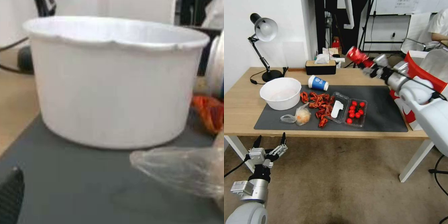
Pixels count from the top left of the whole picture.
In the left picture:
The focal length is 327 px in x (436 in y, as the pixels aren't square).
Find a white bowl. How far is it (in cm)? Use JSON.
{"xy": [113, 77], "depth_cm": 32.9}
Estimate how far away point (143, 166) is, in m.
0.26
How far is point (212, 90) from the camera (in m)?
0.54
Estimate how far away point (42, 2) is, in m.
0.69
